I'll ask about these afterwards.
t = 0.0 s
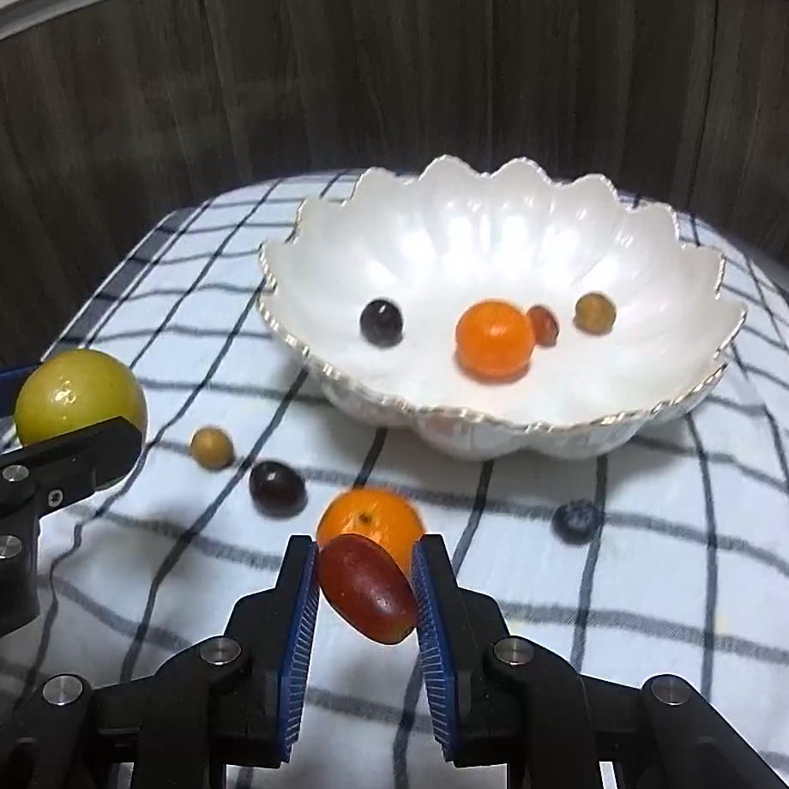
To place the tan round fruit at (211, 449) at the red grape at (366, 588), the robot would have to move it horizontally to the right in the image.
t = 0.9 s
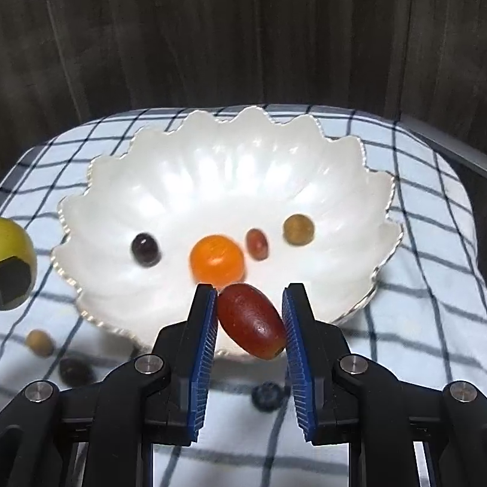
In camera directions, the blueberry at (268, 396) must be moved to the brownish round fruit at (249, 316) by 1.3 centimetres to the left, 9.5 centimetres up and 10.7 centimetres back.
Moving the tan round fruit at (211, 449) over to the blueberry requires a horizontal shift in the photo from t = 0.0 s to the right.
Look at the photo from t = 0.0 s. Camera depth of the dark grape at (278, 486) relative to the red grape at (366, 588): farther.
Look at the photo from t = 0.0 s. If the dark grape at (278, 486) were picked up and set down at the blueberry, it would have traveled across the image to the right.
